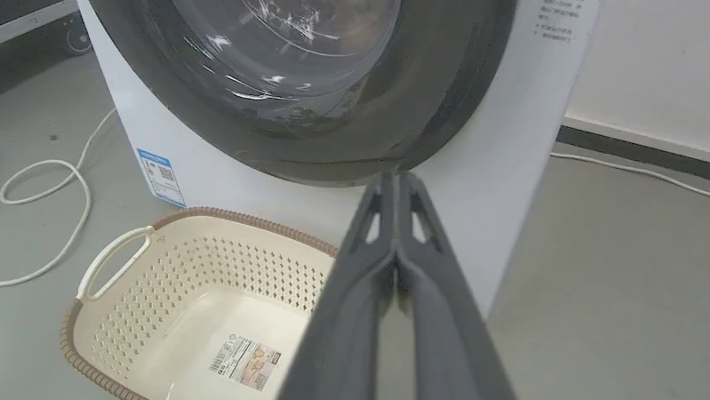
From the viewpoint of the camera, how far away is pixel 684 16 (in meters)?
0.69

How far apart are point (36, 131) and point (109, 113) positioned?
15.2cm

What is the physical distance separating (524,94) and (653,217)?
2.001 ft

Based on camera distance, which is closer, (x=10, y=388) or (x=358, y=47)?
(x=358, y=47)

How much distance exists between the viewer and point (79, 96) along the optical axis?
1112mm

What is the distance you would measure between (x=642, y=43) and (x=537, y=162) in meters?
0.57

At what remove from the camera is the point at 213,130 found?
20.81 inches

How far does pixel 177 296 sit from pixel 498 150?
494 mm

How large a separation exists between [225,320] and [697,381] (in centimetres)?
66.4

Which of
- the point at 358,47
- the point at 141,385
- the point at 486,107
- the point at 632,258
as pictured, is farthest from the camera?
the point at 632,258

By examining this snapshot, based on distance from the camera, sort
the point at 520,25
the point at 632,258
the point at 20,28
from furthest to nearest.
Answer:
the point at 20,28
the point at 632,258
the point at 520,25

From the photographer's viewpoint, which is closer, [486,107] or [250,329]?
[486,107]

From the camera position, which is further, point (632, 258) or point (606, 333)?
point (632, 258)

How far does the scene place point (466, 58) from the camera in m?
0.32

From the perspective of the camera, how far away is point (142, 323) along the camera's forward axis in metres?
0.60

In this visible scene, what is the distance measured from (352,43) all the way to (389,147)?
124 millimetres

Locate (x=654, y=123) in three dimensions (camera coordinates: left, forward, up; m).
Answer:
(-0.615, 0.835, 0.156)

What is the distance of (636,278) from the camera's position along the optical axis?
0.69 meters

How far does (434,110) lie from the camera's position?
0.36 m

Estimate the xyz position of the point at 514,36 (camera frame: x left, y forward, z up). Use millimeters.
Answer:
(-131, 340, 134)

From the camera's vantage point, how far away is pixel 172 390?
1.917 ft

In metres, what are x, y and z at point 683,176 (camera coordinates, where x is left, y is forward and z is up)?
(-0.691, 0.857, 0.047)

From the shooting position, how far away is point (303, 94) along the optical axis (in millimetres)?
493
